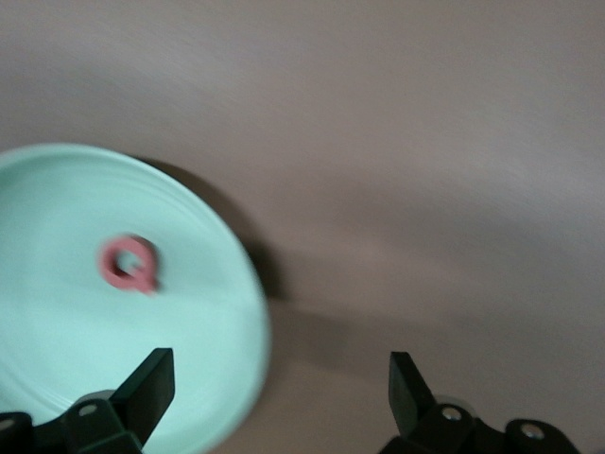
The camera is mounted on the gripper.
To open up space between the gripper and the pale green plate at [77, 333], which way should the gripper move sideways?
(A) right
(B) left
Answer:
A
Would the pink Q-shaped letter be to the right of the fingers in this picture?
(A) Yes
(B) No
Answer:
B
